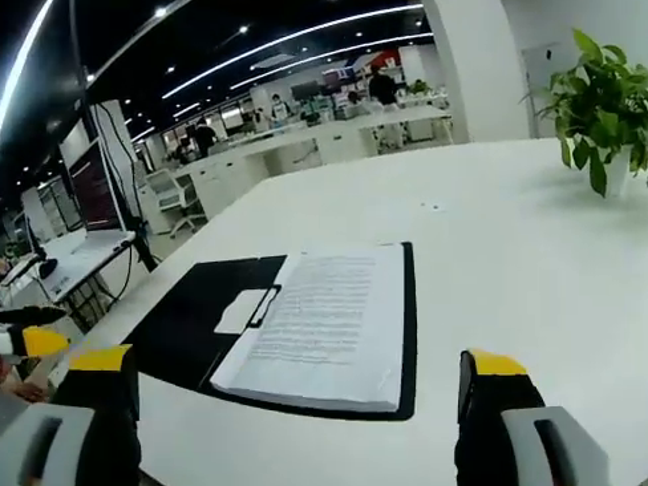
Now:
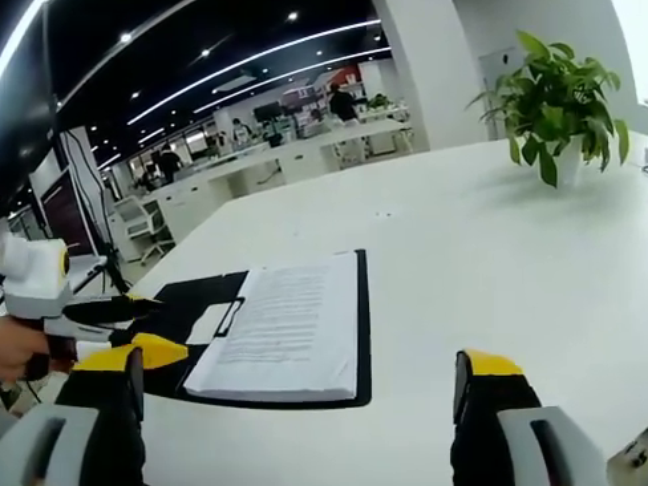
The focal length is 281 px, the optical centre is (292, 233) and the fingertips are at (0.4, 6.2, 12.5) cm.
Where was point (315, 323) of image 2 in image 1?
[358, 322]
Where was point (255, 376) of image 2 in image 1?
[290, 377]
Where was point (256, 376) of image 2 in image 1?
[292, 377]
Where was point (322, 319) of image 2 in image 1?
[366, 318]
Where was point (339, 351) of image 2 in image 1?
[383, 357]
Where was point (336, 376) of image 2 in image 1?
[380, 386]
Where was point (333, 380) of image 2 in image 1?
[376, 390]
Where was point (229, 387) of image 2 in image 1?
[260, 386]
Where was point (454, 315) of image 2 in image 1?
[503, 323]
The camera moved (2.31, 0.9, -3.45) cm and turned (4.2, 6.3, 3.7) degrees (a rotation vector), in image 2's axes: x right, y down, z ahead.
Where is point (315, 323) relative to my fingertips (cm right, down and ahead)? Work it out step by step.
Match in image 1: (358, 322)
Lens distortion: too large to triangulate
Depth ≈ 36.1 cm
Right of the camera ≈ 3.0 cm
Down from the camera ≈ 12.1 cm
From the fingertips = (right, down, depth) - fingertips = (3.0, 12.1, 36.1) - (0.4, 6.2, 12.5) = (2.6, 5.9, 23.6) cm
Between the fingers? no
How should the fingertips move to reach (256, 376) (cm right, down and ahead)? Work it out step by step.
Match in image 1: (292, 377)
Lens distortion: large, but it has little effect on this depth
With the camera's turn undone = (292, 377) rotated by (-4.2, -6.3, -3.7) degrees = (271, 405)
Parallax in y = 405 - 376 = 29 px
Pixels from centre = 405 - 233 = 172 px
Depth = (focal length × move down - pixels from centre × move ahead) / parallax = (281 × 0.9 - 172 × (-3.45)) / 29 = (252.9 - (-593.4)) / 29 = 846.3 / 29 = 29.2 cm
Right of the camera ≈ -4.1 cm
Down from the camera ≈ 16.5 cm
From the fingertips = (right, down, depth) - fingertips = (-4.1, 16.5, 29.2) - (0.4, 6.2, 12.5) = (-4.5, 10.3, 16.7) cm
Between the fingers? no
